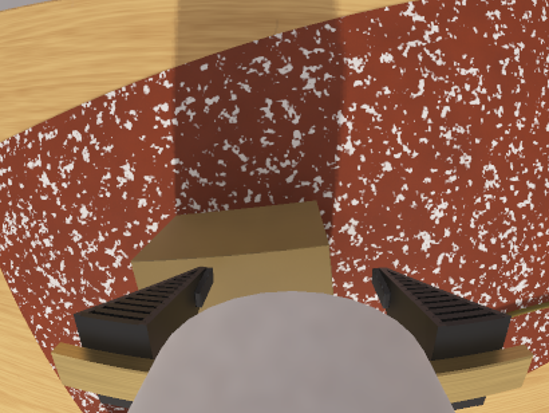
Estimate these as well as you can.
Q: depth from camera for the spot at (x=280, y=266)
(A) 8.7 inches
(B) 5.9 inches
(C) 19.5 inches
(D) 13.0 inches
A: B
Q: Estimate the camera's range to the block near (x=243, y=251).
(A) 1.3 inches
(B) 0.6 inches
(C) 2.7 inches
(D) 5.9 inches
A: D
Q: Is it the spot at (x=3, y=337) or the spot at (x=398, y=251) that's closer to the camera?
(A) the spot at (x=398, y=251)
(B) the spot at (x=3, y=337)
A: A
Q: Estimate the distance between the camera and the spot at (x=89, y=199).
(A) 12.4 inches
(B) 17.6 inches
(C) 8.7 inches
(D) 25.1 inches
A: C
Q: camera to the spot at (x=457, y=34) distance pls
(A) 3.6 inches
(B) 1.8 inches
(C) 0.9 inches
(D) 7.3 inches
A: D
